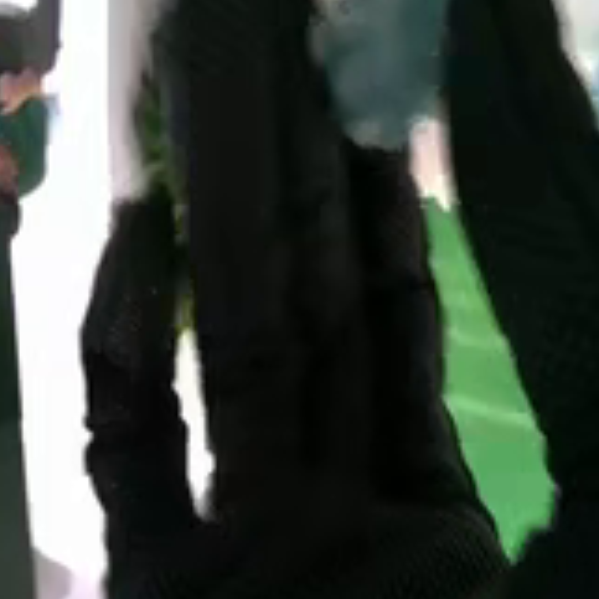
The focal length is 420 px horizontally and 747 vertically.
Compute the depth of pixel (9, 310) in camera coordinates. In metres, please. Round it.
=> Looks like 0.50 m.
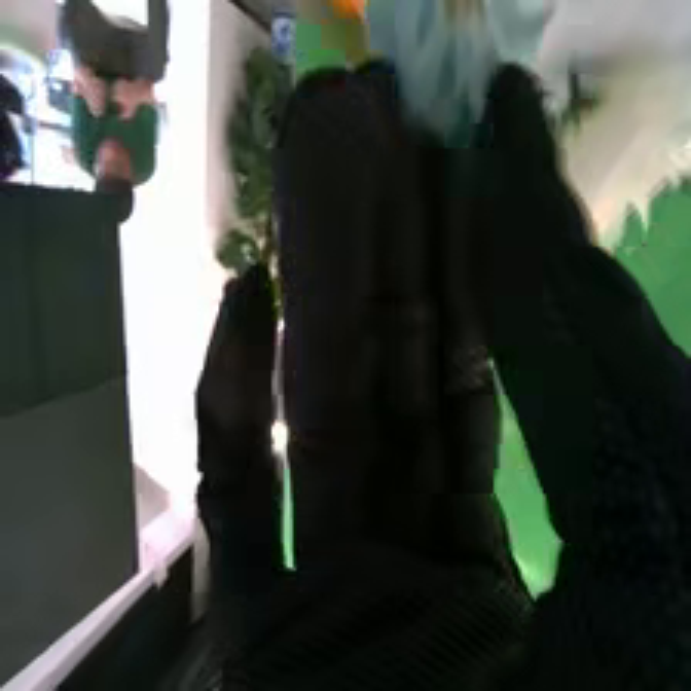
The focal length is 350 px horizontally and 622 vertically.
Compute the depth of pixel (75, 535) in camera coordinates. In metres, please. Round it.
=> Looks like 0.46 m.
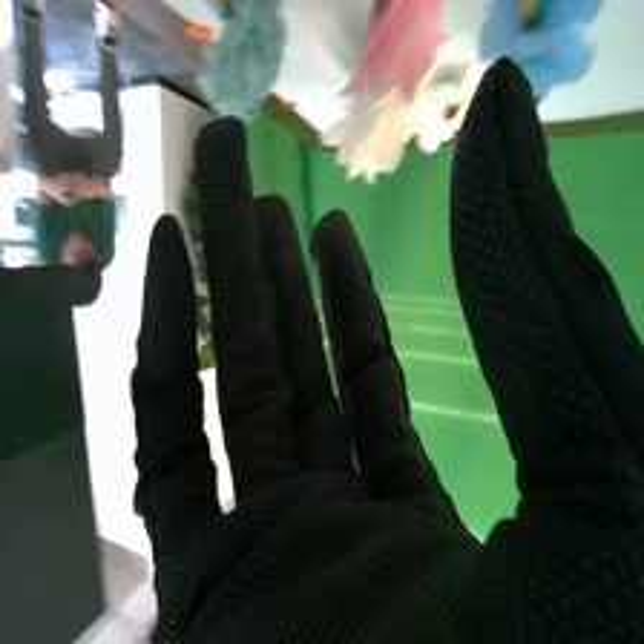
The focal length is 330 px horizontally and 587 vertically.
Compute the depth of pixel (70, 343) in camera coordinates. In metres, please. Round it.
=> Looks like 0.48 m.
